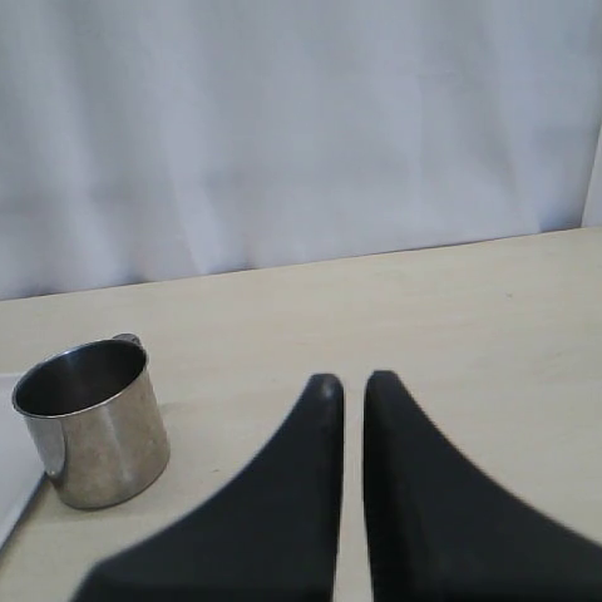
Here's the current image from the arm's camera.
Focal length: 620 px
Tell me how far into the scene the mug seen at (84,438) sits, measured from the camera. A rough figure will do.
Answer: ~38 centimeters
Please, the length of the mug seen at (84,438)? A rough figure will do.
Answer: ~11 centimeters
